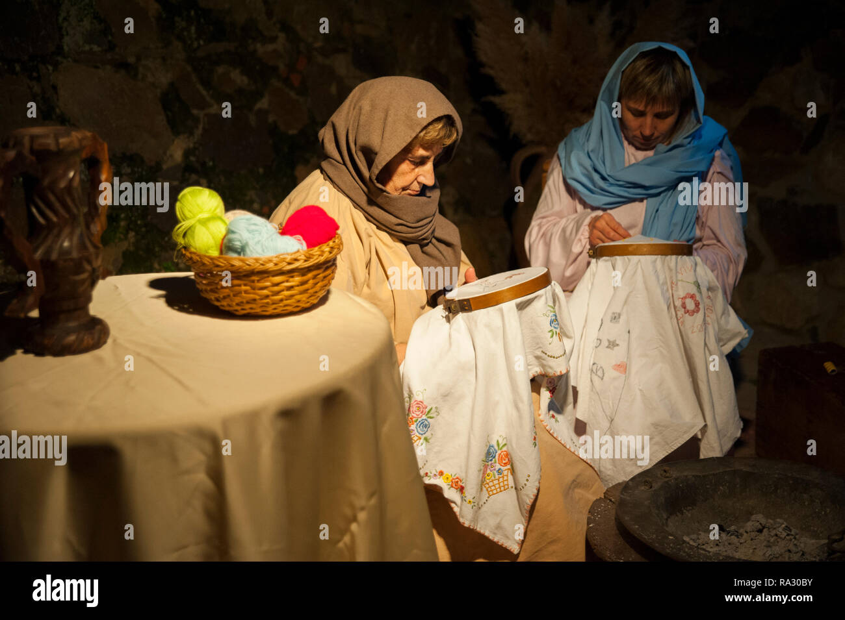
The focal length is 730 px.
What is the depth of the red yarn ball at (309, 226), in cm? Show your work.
Opposite edges: (290, 215), (333, 238)
Real span ≈ 9.9 cm
Span in the image = √((333 − 290)² + (238 − 215)²) = 49 px
Depth = focal length × real span ÷ span in the image = 730 × 9.9 ÷ 49 = 147.5 cm
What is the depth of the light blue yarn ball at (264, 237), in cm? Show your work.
Opposite edges: (223, 238), (305, 243)
Real span ≈ 15.1 cm
Span in the image = √((305 − 223)² + (243 − 238)²) = 82 px
Depth = focal length × real span ÷ span in the image = 730 × 15.1 ÷ 82 = 134.4 cm
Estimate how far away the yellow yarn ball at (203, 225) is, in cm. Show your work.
Opposite edges: (200, 186), (200, 253)
Real span ≈ 12.9 cm
Span in the image = 253 − 186 = 67 px
Depth = focal length × real span ÷ span in the image = 730 × 12.9 ÷ 67 = 140.6 cm
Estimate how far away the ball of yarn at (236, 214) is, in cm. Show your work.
Opposite edges: (226, 220), (249, 211)
Real span ≈ 5.4 cm
Span in the image = √((249 − 226)² + (220 − 211)²) = 25 px
Depth = focal length × real span ÷ span in the image = 730 × 5.4 ÷ 25 = 157.7 cm
